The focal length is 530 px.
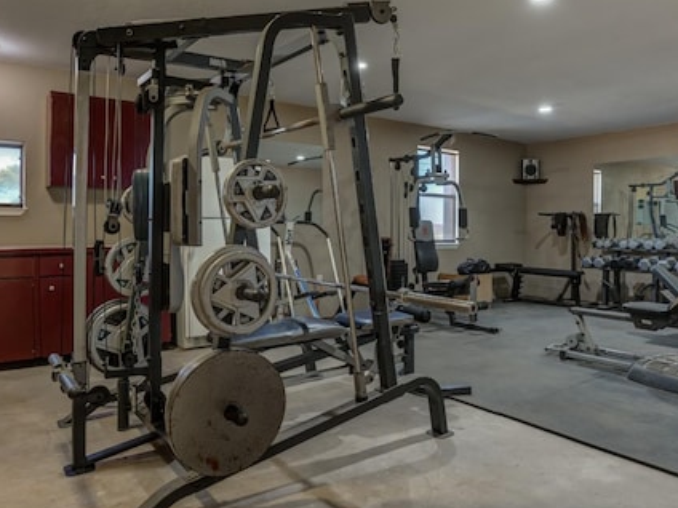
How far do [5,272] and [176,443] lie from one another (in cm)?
303

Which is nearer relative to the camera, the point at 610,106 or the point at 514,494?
the point at 514,494

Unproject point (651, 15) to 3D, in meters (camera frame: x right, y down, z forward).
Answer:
(2.18, -1.67, 3.68)

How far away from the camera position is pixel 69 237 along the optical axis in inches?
189

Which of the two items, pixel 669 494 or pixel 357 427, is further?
pixel 357 427

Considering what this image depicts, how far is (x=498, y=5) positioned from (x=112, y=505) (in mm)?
3611

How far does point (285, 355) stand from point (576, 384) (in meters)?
2.39

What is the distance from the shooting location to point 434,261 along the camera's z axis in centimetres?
626

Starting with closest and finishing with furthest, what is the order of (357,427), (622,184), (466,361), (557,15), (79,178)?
(79,178), (357,427), (557,15), (466,361), (622,184)

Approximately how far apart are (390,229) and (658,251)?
350 cm

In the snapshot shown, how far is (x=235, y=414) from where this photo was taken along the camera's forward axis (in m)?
2.05

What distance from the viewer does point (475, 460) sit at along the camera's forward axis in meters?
2.63

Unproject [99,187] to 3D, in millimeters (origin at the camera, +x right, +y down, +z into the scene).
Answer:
(-2252, -628, 4924)

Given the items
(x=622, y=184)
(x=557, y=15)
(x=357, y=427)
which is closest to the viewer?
(x=357, y=427)

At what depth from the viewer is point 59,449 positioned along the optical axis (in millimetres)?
2722

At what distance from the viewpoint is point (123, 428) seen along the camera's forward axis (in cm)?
299

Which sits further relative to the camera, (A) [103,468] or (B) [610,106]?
(B) [610,106]

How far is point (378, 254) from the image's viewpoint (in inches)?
107

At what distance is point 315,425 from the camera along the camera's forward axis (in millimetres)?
2337

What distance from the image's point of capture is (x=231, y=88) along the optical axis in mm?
3056

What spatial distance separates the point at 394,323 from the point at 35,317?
297cm

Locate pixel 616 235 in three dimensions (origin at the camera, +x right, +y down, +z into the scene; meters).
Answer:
(4.26, -0.29, 8.27)

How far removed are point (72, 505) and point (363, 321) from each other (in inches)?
64.7
